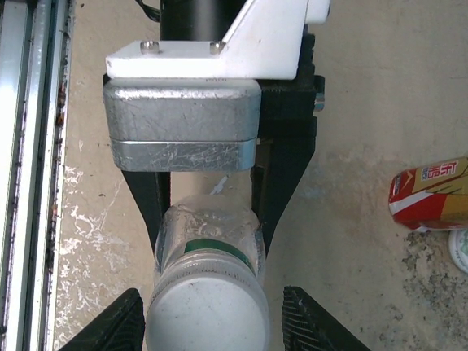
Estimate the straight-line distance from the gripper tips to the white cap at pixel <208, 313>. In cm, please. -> 0.3
